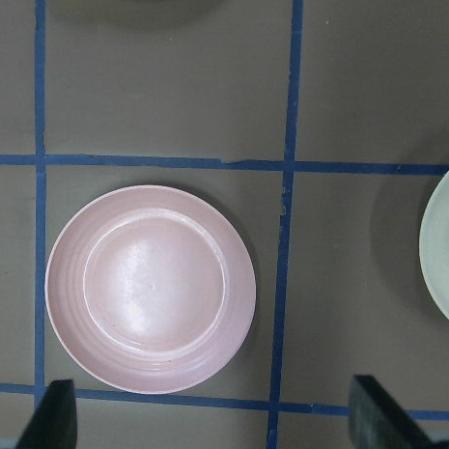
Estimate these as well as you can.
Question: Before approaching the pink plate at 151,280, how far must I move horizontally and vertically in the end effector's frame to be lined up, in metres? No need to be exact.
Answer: 0.04 metres to the left and 0.03 metres down.

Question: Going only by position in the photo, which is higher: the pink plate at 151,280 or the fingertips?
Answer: The pink plate at 151,280.

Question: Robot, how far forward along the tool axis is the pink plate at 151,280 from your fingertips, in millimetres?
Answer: About 289 millimetres.

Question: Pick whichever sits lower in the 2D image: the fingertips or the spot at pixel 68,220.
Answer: The fingertips.

